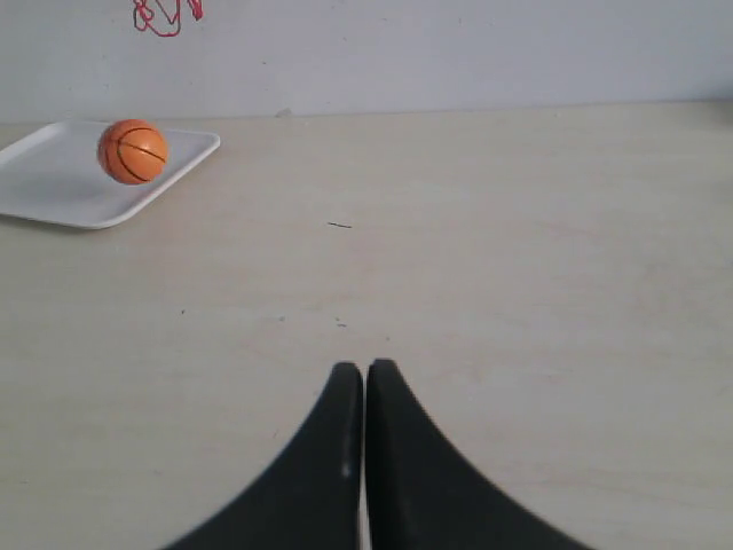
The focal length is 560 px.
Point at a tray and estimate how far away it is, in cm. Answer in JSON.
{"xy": [47, 183], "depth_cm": 58.8}
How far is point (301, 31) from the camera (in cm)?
63.4
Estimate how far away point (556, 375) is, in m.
0.326
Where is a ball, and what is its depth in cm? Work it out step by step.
Position in the image: (133, 151)
Endpoints: (132, 119), (132, 183)
Size in pixels = 183 − 119 = 64 px
Real size ≈ 5.8 cm
Depth = focal length × real size ÷ size in pixels = 560 × 5.8 ÷ 64 = 50.8 cm
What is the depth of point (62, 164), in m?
0.628
